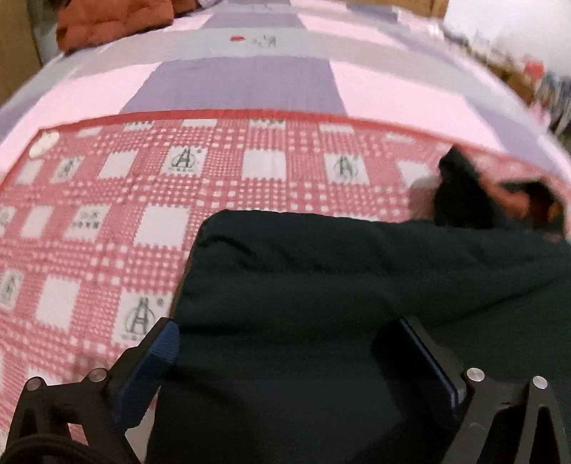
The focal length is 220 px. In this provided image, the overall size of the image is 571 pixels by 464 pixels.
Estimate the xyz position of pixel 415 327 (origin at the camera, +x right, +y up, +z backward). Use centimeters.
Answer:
(6.4, -4.0, -8.6)

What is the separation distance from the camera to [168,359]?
8.6cm

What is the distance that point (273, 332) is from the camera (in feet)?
0.342

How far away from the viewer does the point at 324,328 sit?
0.104 m

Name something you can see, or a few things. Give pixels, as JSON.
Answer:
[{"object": "red checked mat", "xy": [106, 213]}, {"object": "bed", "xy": [232, 82]}, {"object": "collar", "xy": [460, 192]}]

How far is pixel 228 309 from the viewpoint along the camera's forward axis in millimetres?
106

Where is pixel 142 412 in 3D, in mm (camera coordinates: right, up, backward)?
(-51, -64, -54)

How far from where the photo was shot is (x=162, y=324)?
88 millimetres

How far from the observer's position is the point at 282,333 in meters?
0.104

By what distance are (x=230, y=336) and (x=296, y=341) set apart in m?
0.034

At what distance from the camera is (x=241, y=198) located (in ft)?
0.545

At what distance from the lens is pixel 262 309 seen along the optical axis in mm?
107
